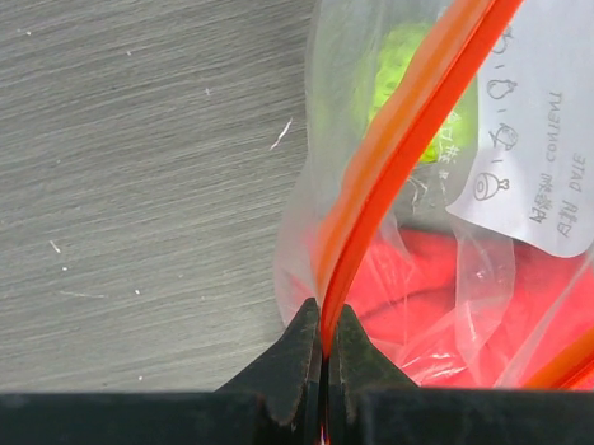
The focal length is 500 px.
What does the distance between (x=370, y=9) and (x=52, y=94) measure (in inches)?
8.61

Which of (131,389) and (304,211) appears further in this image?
(131,389)

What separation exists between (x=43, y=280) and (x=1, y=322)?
5.3 cm

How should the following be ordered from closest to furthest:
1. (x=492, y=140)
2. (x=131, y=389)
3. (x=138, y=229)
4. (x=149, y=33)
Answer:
(x=492, y=140)
(x=149, y=33)
(x=138, y=229)
(x=131, y=389)

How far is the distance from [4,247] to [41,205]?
0.05 metres

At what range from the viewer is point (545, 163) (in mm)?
322

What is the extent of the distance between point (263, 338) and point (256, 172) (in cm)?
12.7

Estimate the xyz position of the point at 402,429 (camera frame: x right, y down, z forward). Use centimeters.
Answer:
(0.7, 1.4, 3.2)

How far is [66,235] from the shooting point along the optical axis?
14.76 inches

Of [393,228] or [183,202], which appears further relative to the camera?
[183,202]

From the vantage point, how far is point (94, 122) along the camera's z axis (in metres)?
0.35

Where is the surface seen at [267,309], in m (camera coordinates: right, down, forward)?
(-0.022, 0.065, 0.374)

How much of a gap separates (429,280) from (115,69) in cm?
25.2

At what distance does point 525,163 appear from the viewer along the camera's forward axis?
0.32 m

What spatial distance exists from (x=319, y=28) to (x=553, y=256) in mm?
221

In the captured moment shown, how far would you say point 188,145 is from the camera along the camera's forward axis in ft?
1.15

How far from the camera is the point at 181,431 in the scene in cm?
3.3

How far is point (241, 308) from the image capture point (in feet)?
1.23

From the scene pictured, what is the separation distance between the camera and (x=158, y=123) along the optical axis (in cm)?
35.0

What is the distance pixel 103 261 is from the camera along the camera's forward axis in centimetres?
37.7

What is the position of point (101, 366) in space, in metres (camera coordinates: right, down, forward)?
(-0.155, 0.115, 0.398)

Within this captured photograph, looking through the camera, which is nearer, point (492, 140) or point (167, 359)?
point (492, 140)

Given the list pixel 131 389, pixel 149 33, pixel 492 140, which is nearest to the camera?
pixel 492 140
